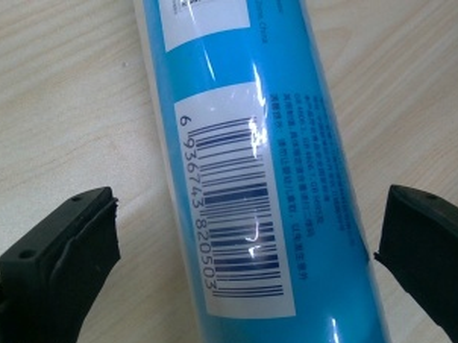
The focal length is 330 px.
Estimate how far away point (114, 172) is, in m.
0.133
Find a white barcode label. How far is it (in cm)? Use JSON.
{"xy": [244, 272], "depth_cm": 8.4}
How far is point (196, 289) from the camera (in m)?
0.095
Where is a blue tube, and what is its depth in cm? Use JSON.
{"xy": [287, 304], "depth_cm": 8.1}
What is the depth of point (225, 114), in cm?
8.8
